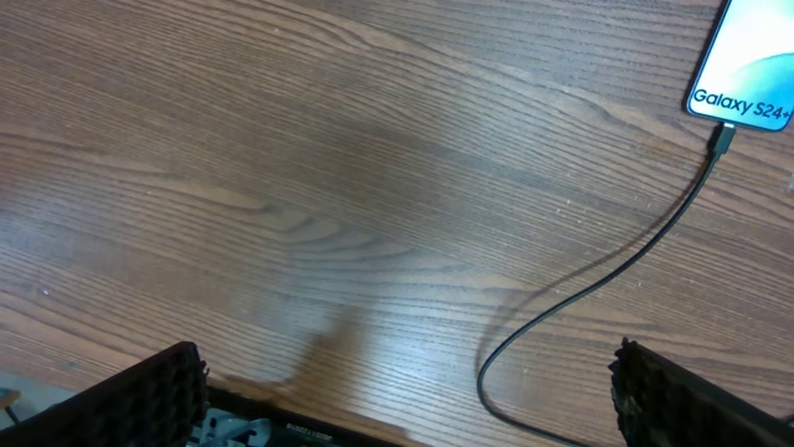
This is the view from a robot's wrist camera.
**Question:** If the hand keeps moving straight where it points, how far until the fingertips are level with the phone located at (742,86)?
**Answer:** Still 24.0 centimeters.

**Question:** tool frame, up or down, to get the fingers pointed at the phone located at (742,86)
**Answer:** You'd move up.

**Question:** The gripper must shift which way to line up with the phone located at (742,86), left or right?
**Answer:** Should be right.

